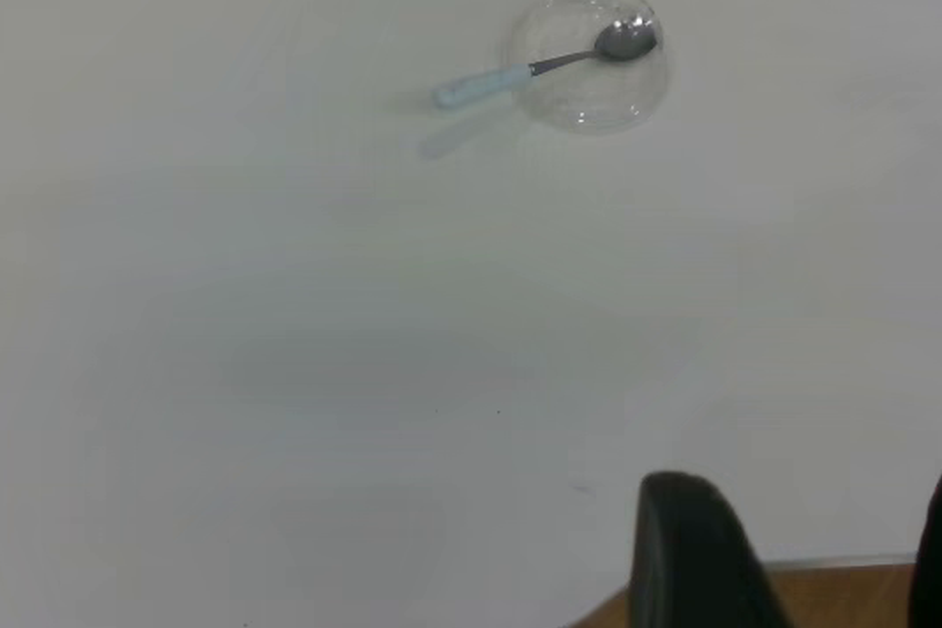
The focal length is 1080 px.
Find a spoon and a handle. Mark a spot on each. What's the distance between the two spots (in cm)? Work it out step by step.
Spoon: pixel (623, 41), depth: about 56.3 cm
Handle: pixel (475, 87), depth: about 55.3 cm
Offset across the image: about 8.1 cm
Depth offset = 56.3 - 55.3 = 1.0 cm
Total distance = sqrt(offset across the image^2 + depth offset^2) = sqrt(8.1^2 + 1.0^2) = 8.2 cm
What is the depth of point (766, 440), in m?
0.478
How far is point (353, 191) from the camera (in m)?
0.528
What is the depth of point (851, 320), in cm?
50.3
